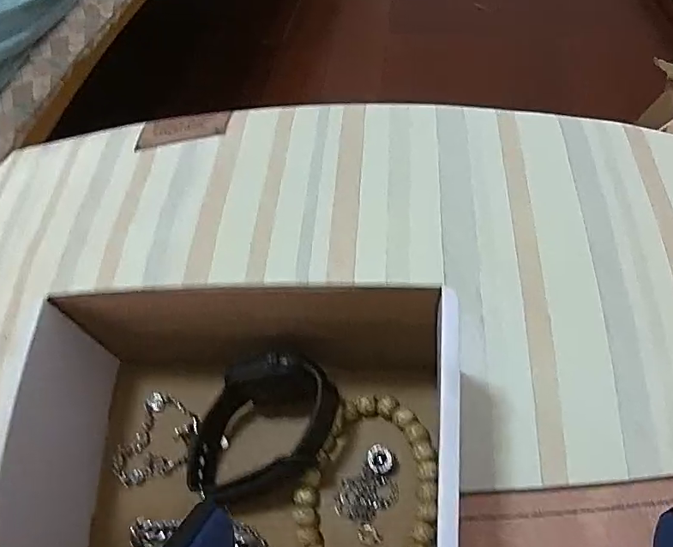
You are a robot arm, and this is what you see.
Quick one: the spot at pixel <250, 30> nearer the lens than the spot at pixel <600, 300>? No
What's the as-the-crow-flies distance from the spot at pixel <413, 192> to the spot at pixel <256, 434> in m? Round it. 0.16
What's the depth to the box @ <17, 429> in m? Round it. 0.19
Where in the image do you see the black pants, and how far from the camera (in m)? Not in the image
